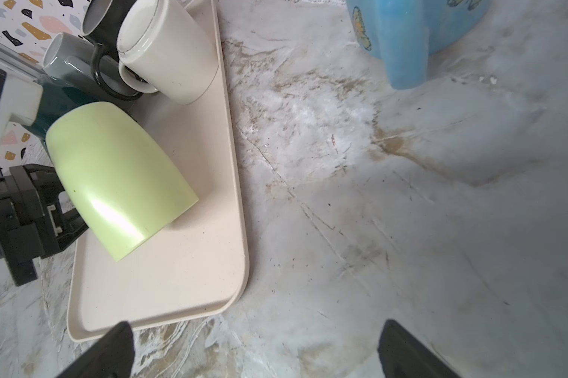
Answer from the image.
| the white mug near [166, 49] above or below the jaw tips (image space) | above |
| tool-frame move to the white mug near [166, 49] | left by 9.3 cm, up by 9.3 cm and forward by 21.8 cm |
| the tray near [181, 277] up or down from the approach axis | down |
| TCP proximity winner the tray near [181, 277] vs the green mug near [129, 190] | the green mug |
